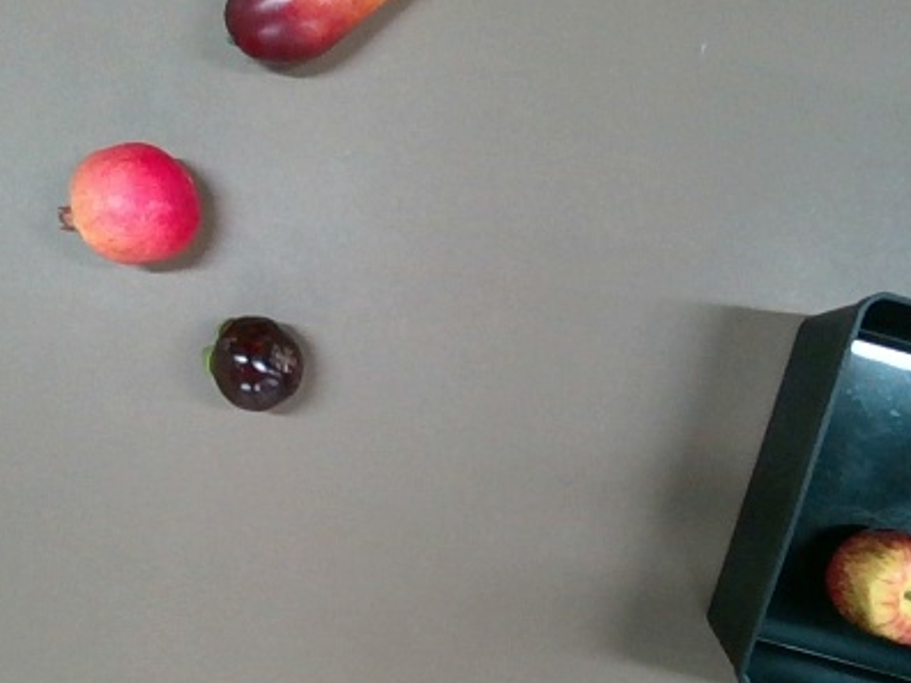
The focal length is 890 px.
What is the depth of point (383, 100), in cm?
58.7
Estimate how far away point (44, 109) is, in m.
0.600
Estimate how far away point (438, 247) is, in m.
0.596
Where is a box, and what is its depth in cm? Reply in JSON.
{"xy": [907, 424], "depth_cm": 59.3}
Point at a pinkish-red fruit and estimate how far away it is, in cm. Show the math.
Position in the image: (136, 198)
Edge pixels: (72, 183), (196, 224)
Size in pixels = √((196 - 72)² + (224 - 183)²) = 131 px
Actual size ≈ 7.7 cm
Depth = focal length · actual size / size in pixels = 890 · 7.7 / 131 = 52.3 cm
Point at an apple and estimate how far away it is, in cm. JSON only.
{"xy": [898, 585], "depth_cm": 53.8}
